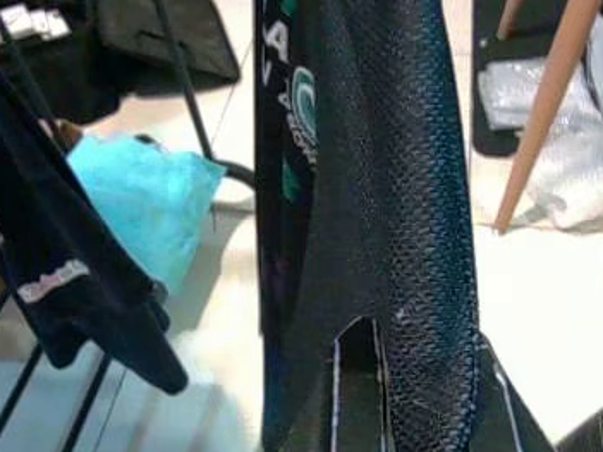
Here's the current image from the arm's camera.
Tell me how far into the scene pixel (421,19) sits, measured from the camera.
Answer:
Roughly 0.105 meters from the viewpoint.
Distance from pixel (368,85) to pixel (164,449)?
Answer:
Somewhere around 1.027 meters.
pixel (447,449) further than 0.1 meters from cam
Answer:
no
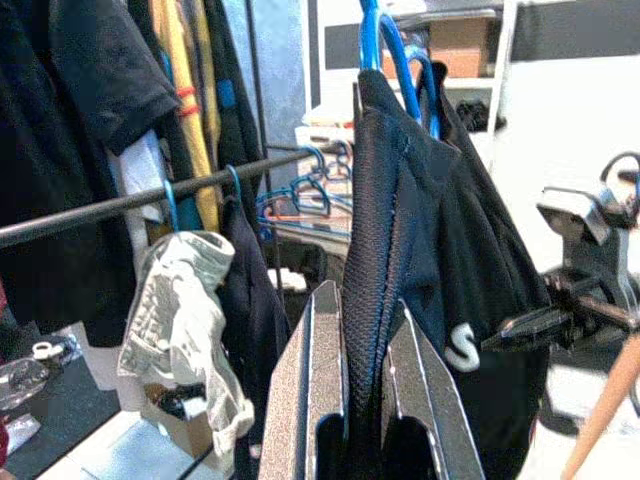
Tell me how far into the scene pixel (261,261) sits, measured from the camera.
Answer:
Roughly 0.622 meters from the viewpoint.
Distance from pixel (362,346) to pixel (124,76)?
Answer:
Somewhere around 0.562 meters.
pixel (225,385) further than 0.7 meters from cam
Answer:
no
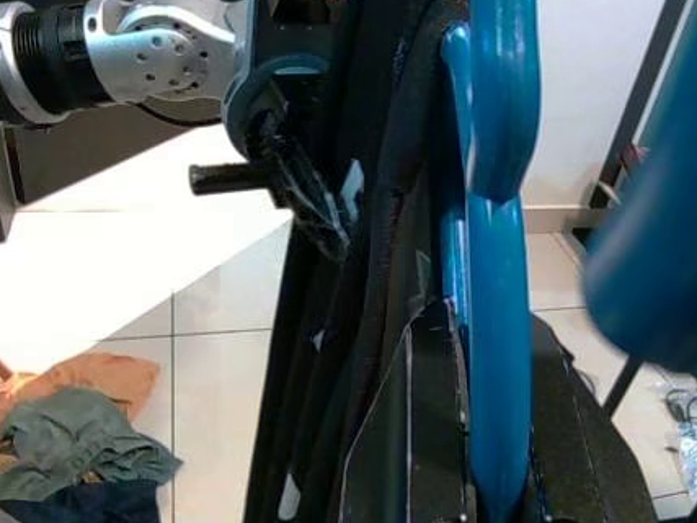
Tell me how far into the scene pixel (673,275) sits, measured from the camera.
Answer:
Roughly 0.081 meters from the viewpoint.
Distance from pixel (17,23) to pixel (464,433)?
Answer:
Somewhere around 0.390 meters.
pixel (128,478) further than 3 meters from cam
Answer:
no
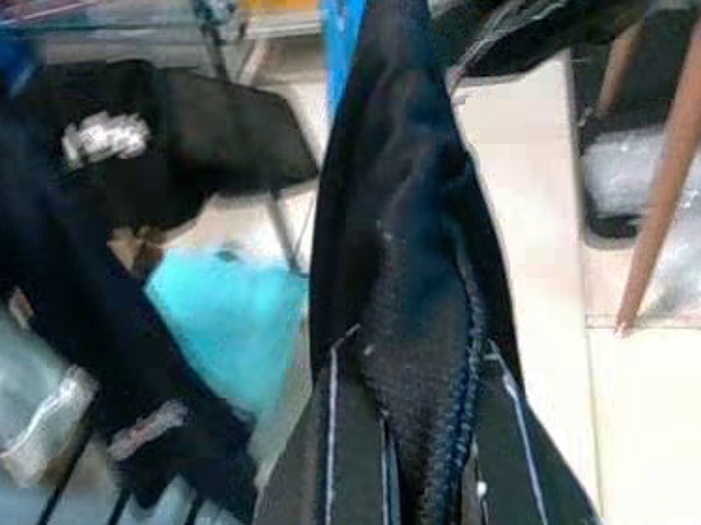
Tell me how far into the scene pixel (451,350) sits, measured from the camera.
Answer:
Roughly 0.080 meters from the viewpoint.
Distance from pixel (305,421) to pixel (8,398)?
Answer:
Somewhere around 0.428 meters.
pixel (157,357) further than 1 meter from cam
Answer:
no
